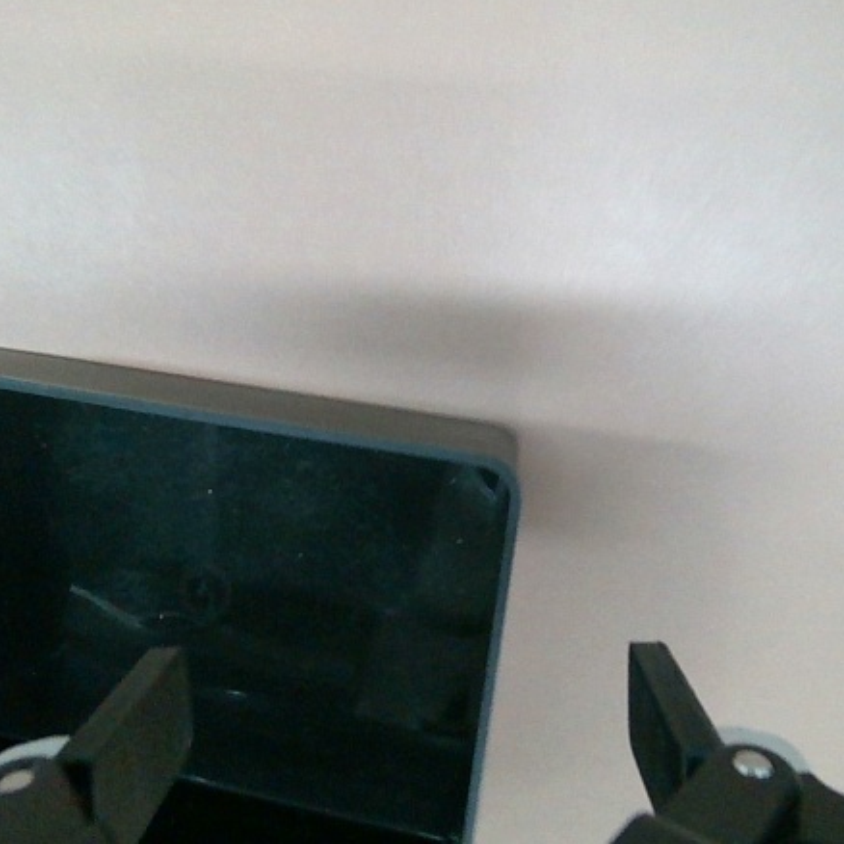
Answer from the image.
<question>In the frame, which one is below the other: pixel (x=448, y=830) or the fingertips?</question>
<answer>Pixel (x=448, y=830).</answer>
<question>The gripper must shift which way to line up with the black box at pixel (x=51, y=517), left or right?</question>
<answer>Left.</answer>
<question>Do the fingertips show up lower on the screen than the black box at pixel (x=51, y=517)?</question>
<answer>Yes.</answer>
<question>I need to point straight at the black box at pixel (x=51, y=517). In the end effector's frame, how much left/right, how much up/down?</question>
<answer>8.1 inches left; 1.5 inches down.</answer>
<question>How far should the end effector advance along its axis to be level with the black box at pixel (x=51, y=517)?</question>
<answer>9.2 inches.</answer>
